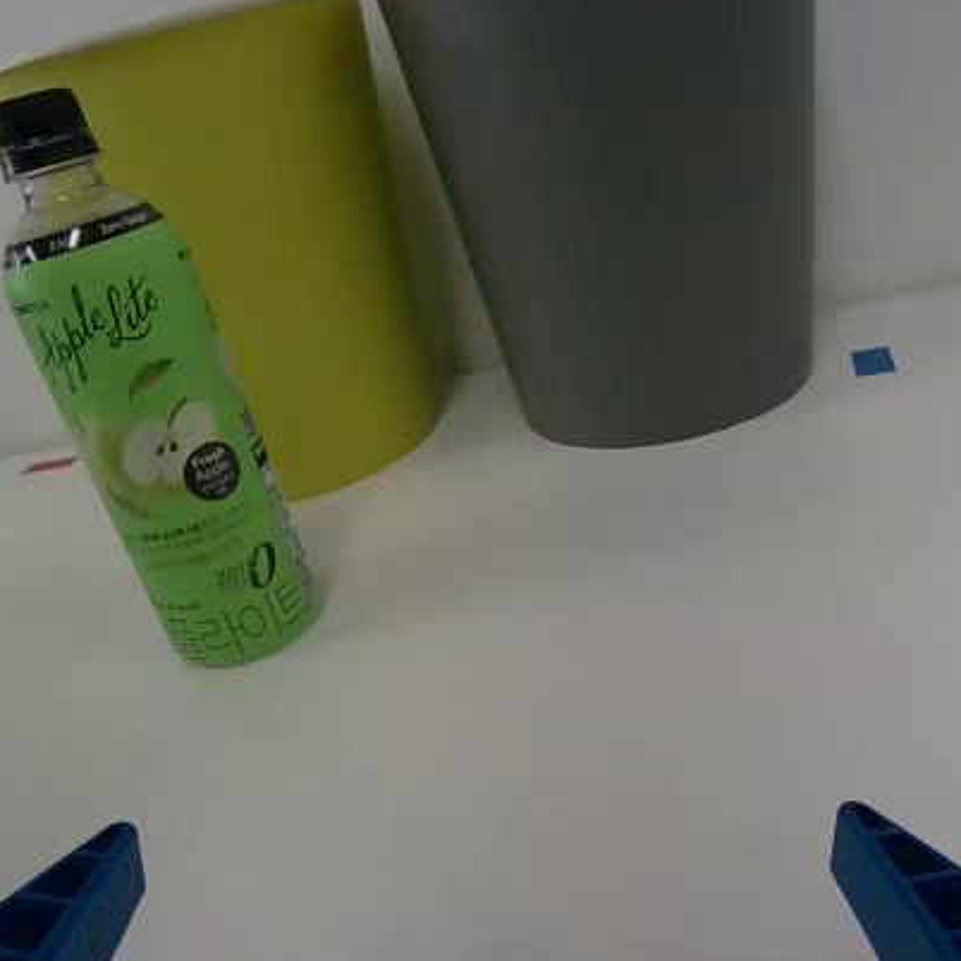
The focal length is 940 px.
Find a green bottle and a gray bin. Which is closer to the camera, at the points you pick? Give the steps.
Green bottle: at (158, 436), depth ≈ 31.9 cm
Gray bin: at (639, 139), depth ≈ 38.5 cm
Comparison: 31.9 < 38.5
Closer: green bottle
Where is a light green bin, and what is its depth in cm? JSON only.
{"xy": [278, 221], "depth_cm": 44.1}
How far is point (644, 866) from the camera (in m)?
0.235
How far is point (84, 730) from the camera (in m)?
0.357
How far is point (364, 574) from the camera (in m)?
0.412
